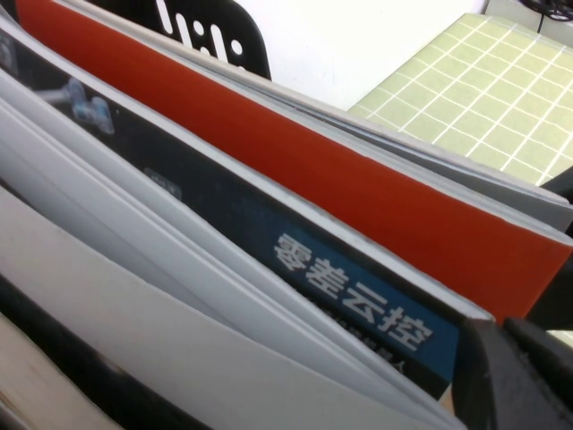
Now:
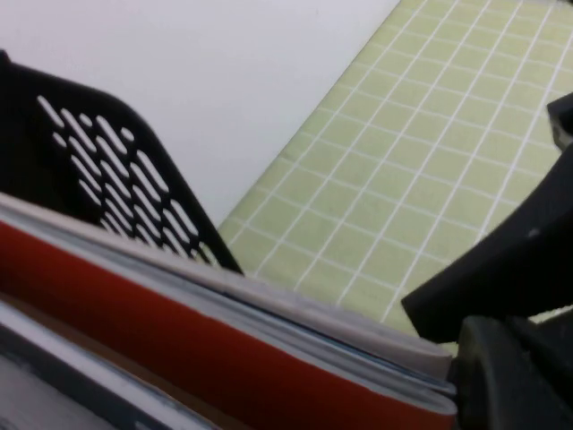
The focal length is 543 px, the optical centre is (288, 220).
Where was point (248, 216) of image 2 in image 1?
hidden
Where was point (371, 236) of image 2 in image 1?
hidden
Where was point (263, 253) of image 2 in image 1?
hidden
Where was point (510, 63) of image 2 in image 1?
[538, 108]
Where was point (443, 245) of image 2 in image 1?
hidden
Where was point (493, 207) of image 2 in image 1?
hidden
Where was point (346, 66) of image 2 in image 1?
[386, 77]
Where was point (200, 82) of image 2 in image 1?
[269, 46]
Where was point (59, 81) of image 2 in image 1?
out of view
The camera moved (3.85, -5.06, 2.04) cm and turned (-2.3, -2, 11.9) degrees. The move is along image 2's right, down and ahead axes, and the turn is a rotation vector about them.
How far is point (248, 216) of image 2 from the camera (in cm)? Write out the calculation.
Same point in image 1: hidden, so can't triangulate
Depth ≈ 59.0 cm
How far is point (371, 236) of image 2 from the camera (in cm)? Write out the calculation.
Same point in image 1: hidden, so can't triangulate
Depth ≈ 55.9 cm
